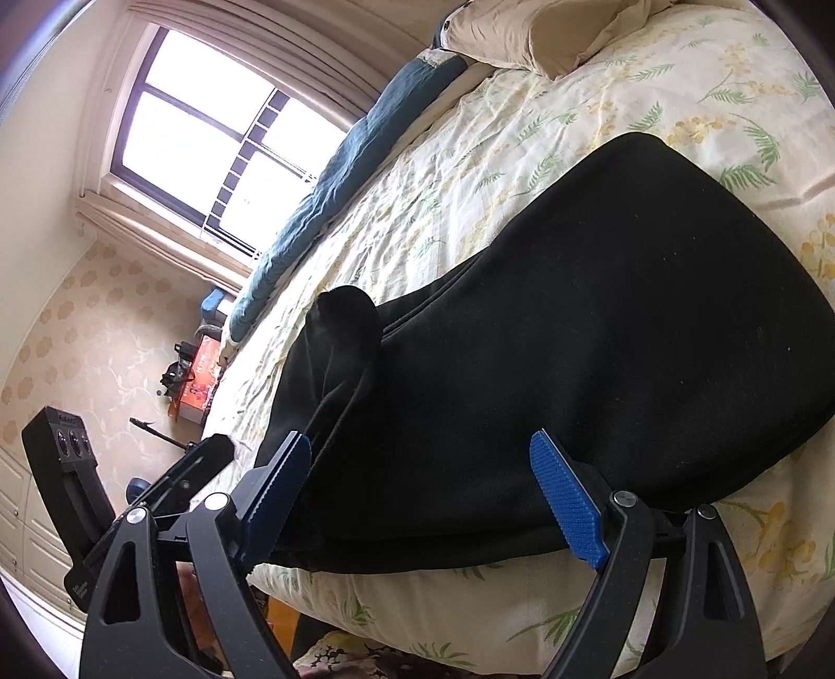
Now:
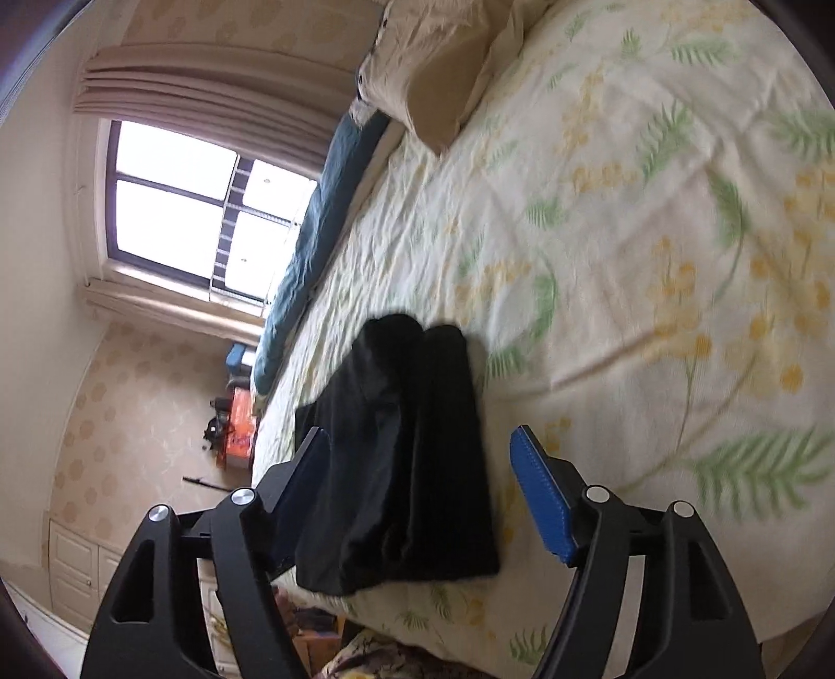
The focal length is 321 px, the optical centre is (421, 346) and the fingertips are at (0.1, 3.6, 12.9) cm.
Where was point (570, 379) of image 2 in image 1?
[815, 190]
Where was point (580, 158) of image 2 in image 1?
[749, 78]
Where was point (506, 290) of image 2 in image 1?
[717, 132]
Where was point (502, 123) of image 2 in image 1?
[641, 58]
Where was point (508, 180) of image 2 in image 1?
[672, 81]
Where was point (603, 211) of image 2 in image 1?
[783, 104]
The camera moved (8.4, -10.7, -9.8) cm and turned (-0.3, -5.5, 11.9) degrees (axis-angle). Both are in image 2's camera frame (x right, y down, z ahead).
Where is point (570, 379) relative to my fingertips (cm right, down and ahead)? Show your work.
In image 1: (815, 190)
Lens distortion: too large to triangulate
Depth ≈ 11.7 cm
Right of the camera ≈ 5.9 cm
Down from the camera ≈ 1.3 cm
From the fingertips = (right, down, depth) - fingertips = (5.9, 1.3, 11.7) - (0.1, 3.6, 12.9) = (5.8, -2.3, -1.2) cm
Between the fingers? no
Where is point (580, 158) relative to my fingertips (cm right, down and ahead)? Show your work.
In image 1: (749, 78)
Lens distortion: too large to triangulate
Depth ≈ 12.7 cm
Right of the camera ≈ 8.0 cm
Down from the camera ≈ -9.5 cm
From the fingertips = (right, down, depth) - fingertips = (8.0, -9.5, 12.7) - (0.1, 3.6, 12.9) = (7.9, -13.1, -0.2) cm
Between the fingers? no
